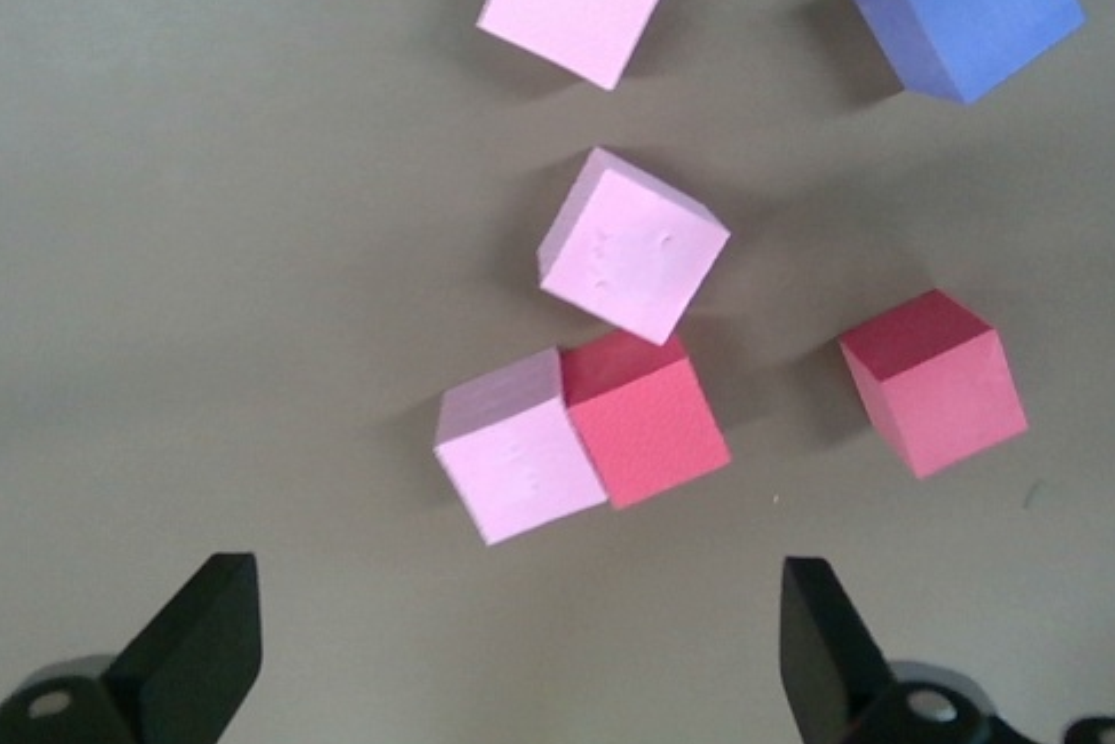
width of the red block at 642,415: 6.1cm
